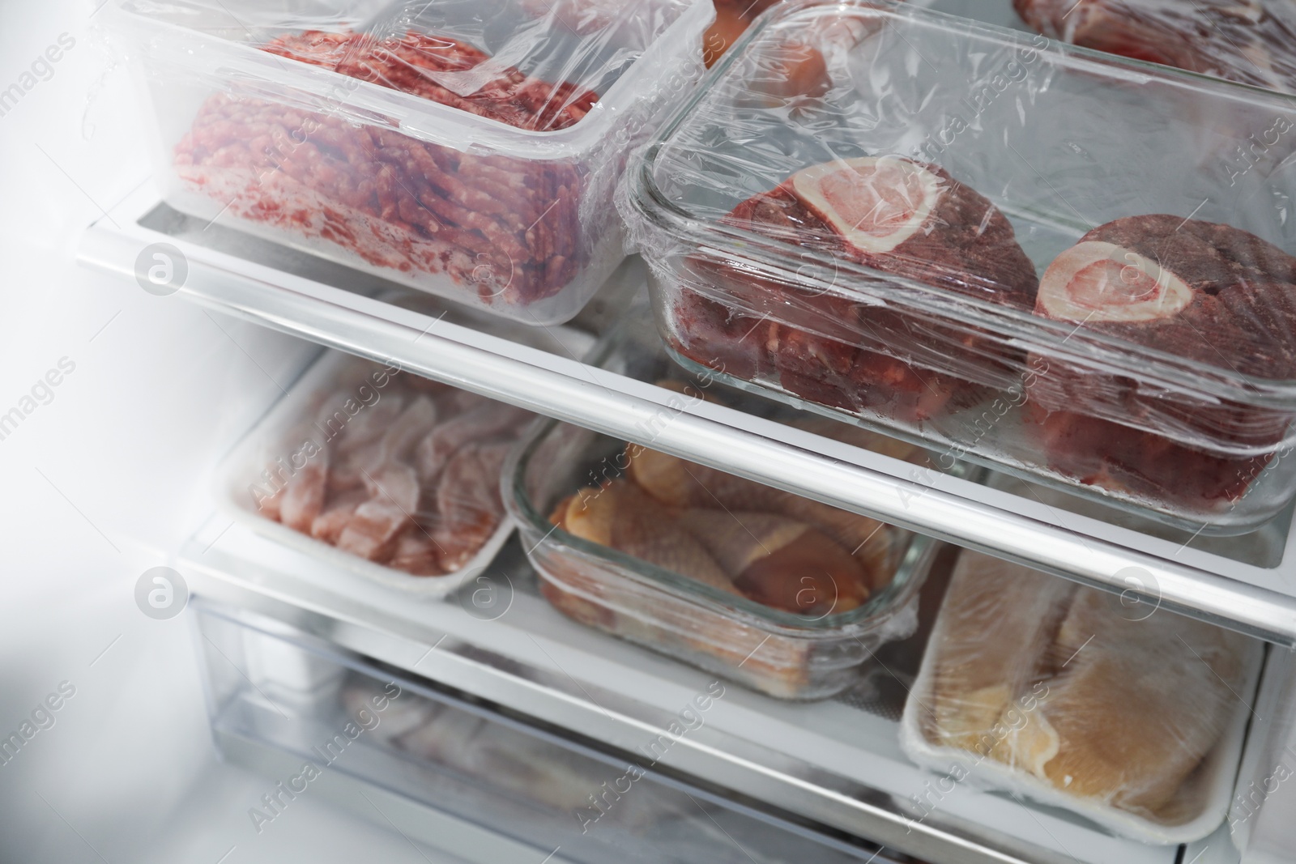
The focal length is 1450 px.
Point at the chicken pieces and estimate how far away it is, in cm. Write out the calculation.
Position in the image: (735, 535)
Edges: (567, 499), (893, 574)
Apparent span = sqrt((893 - 567)**2 + (574 - 499)**2) = 335 px
True span ~ 13.1 cm
Distance from the camera = focal length * true span / apparent span = 1450 * 13.1 / 335 = 56.7 cm
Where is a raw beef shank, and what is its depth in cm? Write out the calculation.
Position in the image: (842, 325)
Edges: (674, 312), (1034, 271)
Apparent span = sqrt((1034 - 674)**2 + (312 - 271)**2) = 362 px
True span ~ 11.0 cm
Distance from the camera = focal length * true span / apparent span = 1450 * 11.0 / 362 = 44.1 cm
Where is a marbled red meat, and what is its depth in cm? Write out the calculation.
Position in the image: (401, 171)
Edges: (194, 125), (576, 206)
Apparent span = sqrt((576 - 194)**2 + (206 - 125)**2) = 390 px
True span ~ 12.6 cm
Distance from the camera = focal length * true span / apparent span = 1450 * 12.6 / 390 = 46.8 cm
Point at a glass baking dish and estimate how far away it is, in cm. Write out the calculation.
Position in the image: (693, 602)
Edges: (507, 470), (900, 637)
Apparent span = sqrt((900 - 507)**2 + (637 - 470)**2) = 427 px
True span ~ 16.4 cm
Distance from the camera = focal length * true span / apparent span = 1450 * 16.4 / 427 = 55.7 cm
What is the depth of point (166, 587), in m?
0.619
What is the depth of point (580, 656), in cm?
58.0
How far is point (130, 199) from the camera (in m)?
0.514
